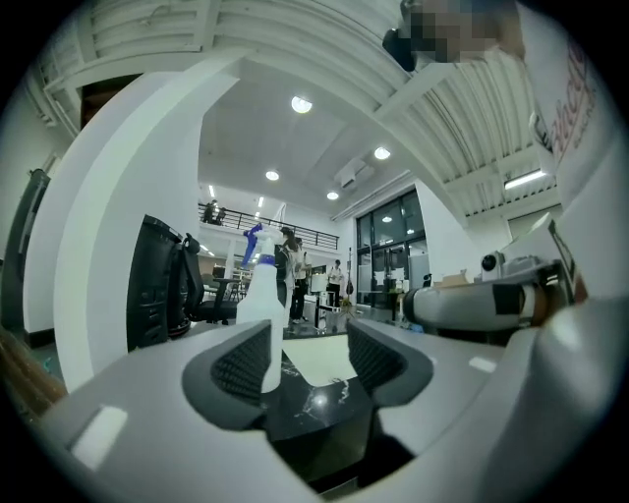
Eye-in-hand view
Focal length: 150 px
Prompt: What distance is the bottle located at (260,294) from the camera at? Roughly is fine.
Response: 0.2 metres

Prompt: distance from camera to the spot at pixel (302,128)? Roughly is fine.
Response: 3.8 metres

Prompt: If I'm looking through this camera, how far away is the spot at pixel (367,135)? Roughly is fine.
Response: 1.3 metres

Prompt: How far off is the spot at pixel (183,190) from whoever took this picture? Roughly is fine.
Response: 1.8 metres

